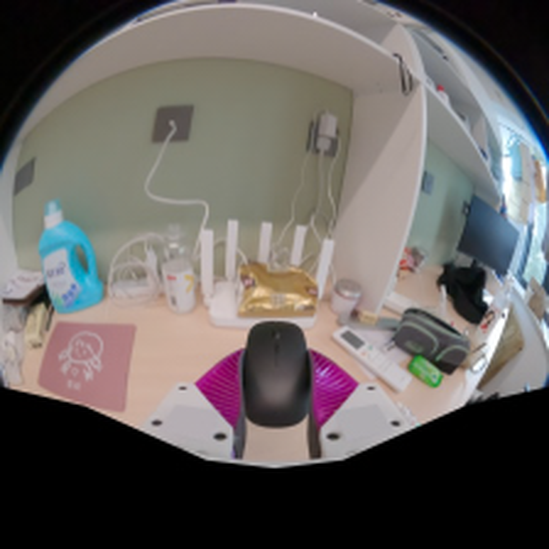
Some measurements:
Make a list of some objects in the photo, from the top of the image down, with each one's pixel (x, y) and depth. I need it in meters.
1. clear plastic bottle: [177, 273]; 0.382 m
2. gold snack package: [263, 292]; 0.409 m
3. white wifi router: [221, 297]; 0.455 m
4. white remote control: [398, 302]; 0.537 m
5. gray pencil case: [420, 332]; 0.355 m
6. white remote control: [371, 356]; 0.365 m
7. green package: [420, 366]; 0.337 m

